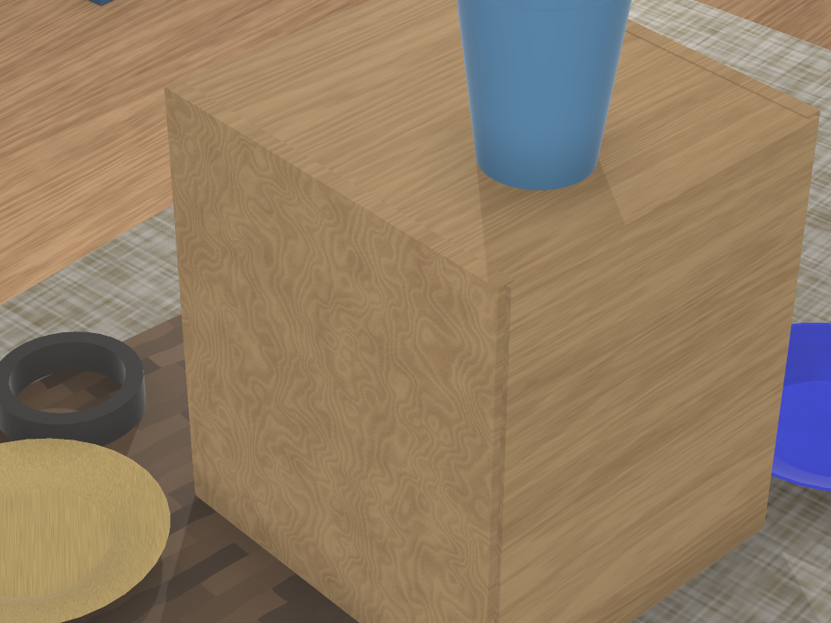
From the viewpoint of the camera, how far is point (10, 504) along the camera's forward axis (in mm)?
1321

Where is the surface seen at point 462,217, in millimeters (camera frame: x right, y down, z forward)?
(24, -47, 1059)

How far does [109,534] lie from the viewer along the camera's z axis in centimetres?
129.9

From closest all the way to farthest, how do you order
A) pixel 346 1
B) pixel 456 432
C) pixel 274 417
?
pixel 456 432, pixel 274 417, pixel 346 1

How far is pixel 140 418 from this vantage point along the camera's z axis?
54.97 inches

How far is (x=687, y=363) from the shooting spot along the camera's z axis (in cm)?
115.8

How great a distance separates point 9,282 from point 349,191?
5.300 feet

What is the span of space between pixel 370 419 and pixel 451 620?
0.122 m

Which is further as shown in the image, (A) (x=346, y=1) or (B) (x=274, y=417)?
(A) (x=346, y=1)

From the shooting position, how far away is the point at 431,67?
118.1 cm

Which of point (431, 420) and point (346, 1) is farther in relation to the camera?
point (346, 1)

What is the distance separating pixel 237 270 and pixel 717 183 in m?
0.272

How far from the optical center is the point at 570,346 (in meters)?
1.068

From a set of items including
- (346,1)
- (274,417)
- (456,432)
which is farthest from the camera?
(346,1)

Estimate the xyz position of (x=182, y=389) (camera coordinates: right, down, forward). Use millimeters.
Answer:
(-156, 52, 1421)

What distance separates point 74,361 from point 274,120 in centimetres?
36.3

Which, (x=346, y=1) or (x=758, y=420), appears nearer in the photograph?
(x=758, y=420)

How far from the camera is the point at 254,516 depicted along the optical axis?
1287 mm

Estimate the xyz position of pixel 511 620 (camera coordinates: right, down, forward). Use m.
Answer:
(0.052, 0.167, 1.148)

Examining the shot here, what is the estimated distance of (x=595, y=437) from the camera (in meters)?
1.124

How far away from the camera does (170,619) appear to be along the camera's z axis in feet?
4.085

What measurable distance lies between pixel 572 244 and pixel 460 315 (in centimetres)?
6.5

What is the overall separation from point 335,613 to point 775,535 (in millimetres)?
278
